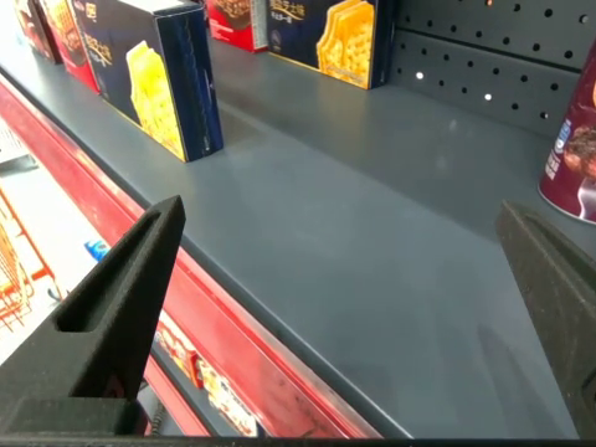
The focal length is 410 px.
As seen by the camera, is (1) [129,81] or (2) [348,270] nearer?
(2) [348,270]

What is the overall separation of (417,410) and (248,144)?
0.797ft

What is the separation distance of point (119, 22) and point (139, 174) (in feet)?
0.353

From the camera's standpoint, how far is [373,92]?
429 millimetres

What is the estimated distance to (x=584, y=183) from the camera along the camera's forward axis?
0.271 meters

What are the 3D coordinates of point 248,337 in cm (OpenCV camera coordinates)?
(-2.5, 5.7, 20.6)

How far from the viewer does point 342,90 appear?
0.434 m

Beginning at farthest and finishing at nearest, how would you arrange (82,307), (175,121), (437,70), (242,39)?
(242,39) > (437,70) > (175,121) > (82,307)

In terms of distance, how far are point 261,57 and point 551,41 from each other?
0.315 metres

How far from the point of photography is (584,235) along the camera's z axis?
0.268 meters

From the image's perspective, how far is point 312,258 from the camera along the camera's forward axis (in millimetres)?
246

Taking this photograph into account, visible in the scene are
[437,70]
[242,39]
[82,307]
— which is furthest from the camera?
[242,39]

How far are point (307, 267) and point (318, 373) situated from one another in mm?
67

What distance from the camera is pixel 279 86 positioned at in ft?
1.435

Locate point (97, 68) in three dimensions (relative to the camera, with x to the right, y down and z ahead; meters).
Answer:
(-0.183, -0.141, 0.375)

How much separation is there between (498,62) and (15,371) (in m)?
0.410

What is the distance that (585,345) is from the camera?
0.085 m

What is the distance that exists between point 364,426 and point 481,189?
0.206 meters

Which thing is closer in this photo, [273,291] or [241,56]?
[273,291]

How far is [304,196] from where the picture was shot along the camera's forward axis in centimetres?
29.2

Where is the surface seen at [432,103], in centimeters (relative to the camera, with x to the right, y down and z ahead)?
(13.7, -12.3, 41.1)

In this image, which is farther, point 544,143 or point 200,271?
point 544,143

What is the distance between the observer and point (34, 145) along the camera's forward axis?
417 mm
